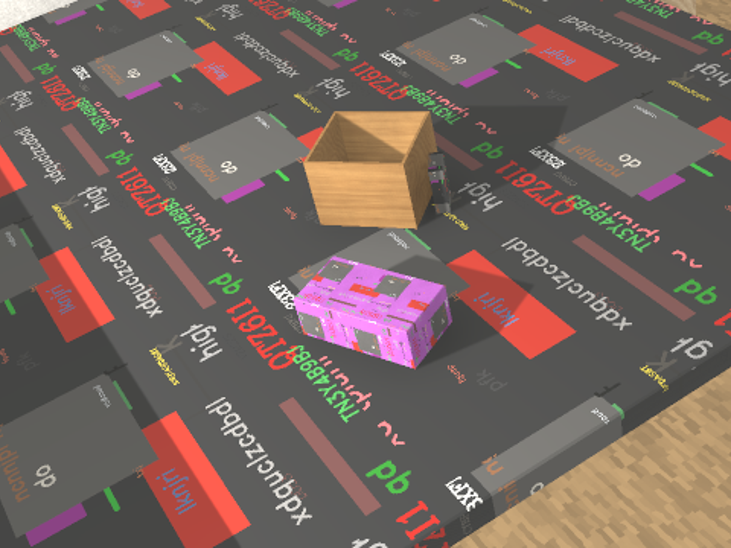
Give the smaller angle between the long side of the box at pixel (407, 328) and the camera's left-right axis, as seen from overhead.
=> 34 degrees
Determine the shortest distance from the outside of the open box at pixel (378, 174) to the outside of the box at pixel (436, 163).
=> 0.5 centimetres
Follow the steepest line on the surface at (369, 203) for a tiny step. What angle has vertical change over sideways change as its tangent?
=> 90 degrees
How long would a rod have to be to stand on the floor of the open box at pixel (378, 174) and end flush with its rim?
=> 7.5 centimetres
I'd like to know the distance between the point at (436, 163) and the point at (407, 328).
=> 22.9 centimetres
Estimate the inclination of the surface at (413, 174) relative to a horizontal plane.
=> 89 degrees
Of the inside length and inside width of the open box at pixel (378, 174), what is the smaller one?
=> 8.9 centimetres
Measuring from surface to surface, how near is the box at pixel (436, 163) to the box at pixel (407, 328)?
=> 13.4 centimetres
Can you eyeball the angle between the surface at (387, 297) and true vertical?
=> 90 degrees
